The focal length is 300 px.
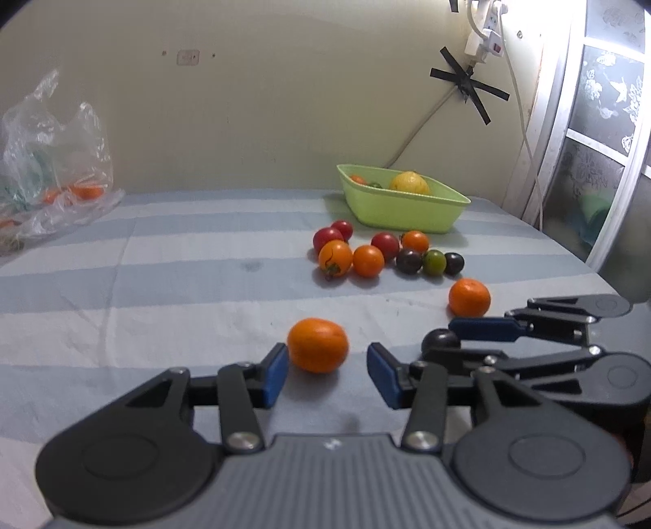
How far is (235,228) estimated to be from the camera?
34.2cm

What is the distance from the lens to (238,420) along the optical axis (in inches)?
2.66

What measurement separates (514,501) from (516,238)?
0.547 metres

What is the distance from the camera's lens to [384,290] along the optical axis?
0.279m

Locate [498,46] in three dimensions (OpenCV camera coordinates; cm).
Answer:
(32.2, -45.0, 38.7)

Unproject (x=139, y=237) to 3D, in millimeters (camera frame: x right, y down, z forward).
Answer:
(-221, -49, 297)

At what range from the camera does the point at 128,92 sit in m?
0.323

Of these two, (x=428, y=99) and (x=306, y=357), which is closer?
(x=306, y=357)

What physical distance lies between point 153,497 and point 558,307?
0.243 meters

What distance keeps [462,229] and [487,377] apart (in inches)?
16.13

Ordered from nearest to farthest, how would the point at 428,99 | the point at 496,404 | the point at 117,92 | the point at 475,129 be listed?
the point at 496,404 < the point at 117,92 < the point at 428,99 < the point at 475,129

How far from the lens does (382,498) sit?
0.044 m

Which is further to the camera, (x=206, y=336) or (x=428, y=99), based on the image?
(x=428, y=99)

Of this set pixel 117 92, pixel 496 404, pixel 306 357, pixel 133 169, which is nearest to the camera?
pixel 496 404

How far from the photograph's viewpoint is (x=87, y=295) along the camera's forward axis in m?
0.206

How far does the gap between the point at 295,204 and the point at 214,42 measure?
0.988ft

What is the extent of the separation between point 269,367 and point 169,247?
0.237m

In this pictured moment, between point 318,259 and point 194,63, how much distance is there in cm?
36.8

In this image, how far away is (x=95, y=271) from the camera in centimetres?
23.4

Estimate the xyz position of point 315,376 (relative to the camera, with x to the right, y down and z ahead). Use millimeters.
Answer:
(-10, 63, 190)

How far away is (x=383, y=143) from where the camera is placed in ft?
1.738

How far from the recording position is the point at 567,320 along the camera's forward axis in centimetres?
15.7

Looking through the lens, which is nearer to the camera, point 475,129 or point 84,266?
point 84,266
